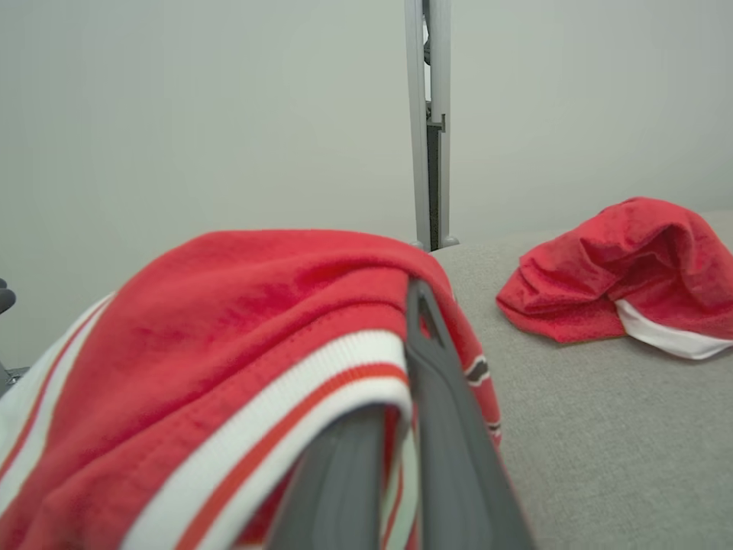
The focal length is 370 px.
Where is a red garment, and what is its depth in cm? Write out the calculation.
Location: (644, 262)
Edge pixels: (631, 335), (648, 198)
Apparent size = √((648 − 631)² + (335 − 198)²) = 138 px
True size ≈ 10.8 cm
Depth = focal length × true size ÷ apparent size = 370 × 10.8 ÷ 138 = 29.0 cm
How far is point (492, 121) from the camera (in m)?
0.714
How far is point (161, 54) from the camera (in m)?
0.567
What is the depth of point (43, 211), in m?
0.633
